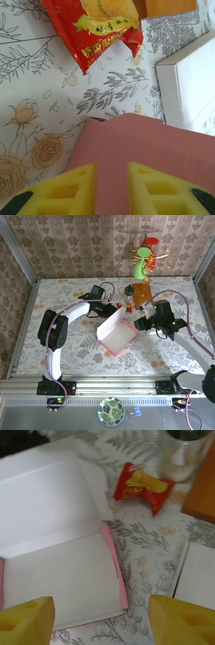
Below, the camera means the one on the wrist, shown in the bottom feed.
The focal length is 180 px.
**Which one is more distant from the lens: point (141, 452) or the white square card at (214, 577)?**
point (141, 452)

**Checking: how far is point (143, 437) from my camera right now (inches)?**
14.2 in

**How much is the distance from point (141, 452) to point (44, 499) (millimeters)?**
241 mm

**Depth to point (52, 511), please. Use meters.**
0.220 m

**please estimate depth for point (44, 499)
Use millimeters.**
196 mm

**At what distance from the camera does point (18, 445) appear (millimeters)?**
165 mm

